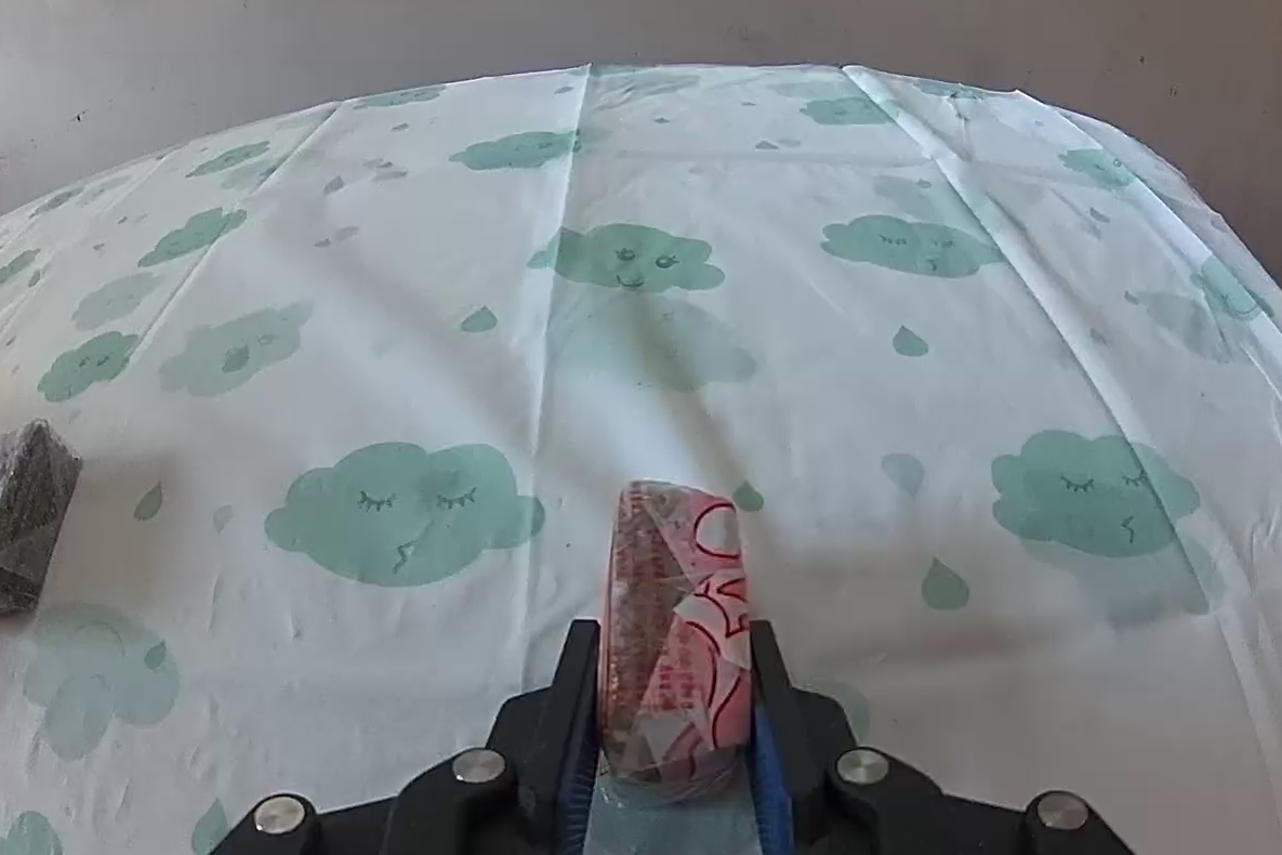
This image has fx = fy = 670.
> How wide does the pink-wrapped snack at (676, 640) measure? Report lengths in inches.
The pink-wrapped snack at (676, 640) has a width of 0.9 in.
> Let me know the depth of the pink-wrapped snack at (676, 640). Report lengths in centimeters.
From the viewpoint of this photo, the pink-wrapped snack at (676, 640) is 9.9 cm away.
